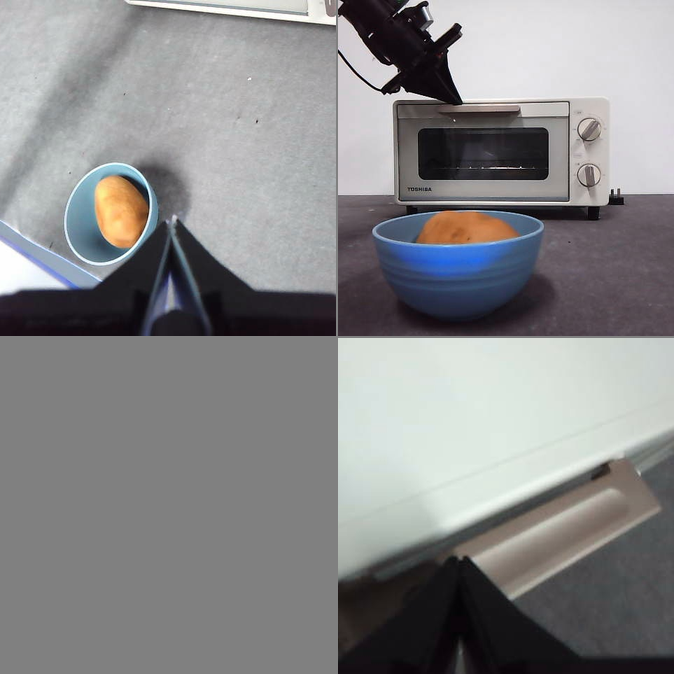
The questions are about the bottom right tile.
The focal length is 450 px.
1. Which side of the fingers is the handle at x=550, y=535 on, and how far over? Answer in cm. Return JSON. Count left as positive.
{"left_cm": -3.1}
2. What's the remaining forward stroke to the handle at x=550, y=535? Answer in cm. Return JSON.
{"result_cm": 3.8}
